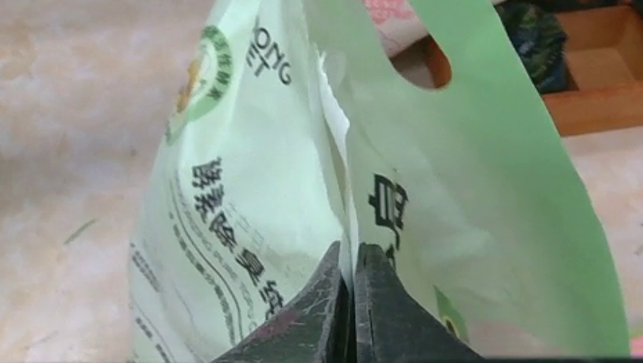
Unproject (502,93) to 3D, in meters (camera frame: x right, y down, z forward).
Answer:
(0.052, -0.025, 0.167)

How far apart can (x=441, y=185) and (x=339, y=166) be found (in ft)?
0.15

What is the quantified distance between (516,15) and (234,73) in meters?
0.30

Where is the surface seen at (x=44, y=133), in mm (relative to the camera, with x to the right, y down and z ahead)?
(-213, -38, 484)

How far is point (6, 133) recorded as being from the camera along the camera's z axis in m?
0.48

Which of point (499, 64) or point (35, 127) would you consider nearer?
point (499, 64)

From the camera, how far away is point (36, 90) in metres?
0.51

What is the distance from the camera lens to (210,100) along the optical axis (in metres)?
0.21

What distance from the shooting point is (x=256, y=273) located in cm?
18.4

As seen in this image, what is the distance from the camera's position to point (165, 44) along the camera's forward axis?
53.9 centimetres

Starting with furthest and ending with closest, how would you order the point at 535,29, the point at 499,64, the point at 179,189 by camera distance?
the point at 535,29, the point at 179,189, the point at 499,64

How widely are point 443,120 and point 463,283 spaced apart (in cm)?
6.1

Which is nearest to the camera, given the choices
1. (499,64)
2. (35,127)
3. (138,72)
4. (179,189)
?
(499,64)

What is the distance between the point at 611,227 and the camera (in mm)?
408

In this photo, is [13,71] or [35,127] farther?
[13,71]

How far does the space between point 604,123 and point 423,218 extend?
330 mm

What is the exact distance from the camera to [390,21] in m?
0.45

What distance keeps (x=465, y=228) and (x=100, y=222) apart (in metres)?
0.31

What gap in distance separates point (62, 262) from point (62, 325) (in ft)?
0.15

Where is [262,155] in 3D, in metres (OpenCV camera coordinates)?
(-0.018, -0.008, 0.187)

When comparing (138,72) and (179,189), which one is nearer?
(179,189)

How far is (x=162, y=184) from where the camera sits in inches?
8.83

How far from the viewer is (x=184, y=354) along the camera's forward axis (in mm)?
242
